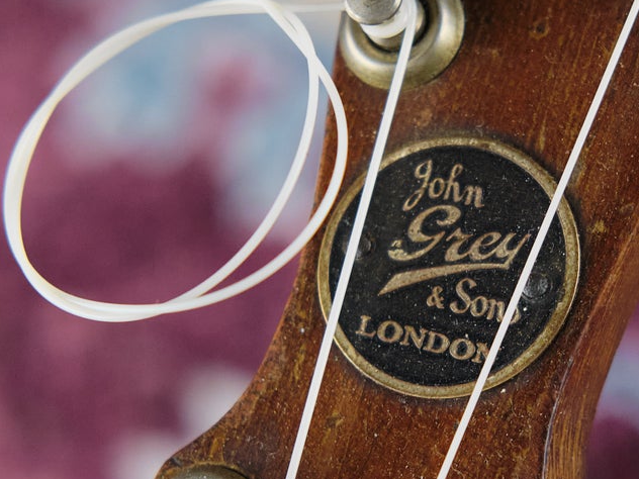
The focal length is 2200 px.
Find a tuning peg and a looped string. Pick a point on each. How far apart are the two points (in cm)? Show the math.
Tuning peg: at (390, 18), depth ≈ 22.5 cm
Looped string: at (272, 213), depth ≈ 22.6 cm
Offset in the image plane ≈ 2.3 cm
Depth offset = 22.6 − 22.5 = 0.1 cm
Distance = √(offset in the image plane² + depth offset²) = √(2.3² + 0.1²) = 2.3 cm
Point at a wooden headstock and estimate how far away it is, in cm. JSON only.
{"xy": [514, 82], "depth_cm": 23.2}
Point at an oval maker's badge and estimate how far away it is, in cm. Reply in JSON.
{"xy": [448, 266], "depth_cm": 23.0}
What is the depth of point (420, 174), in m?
0.233
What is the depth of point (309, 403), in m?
0.232
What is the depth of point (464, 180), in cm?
23.1
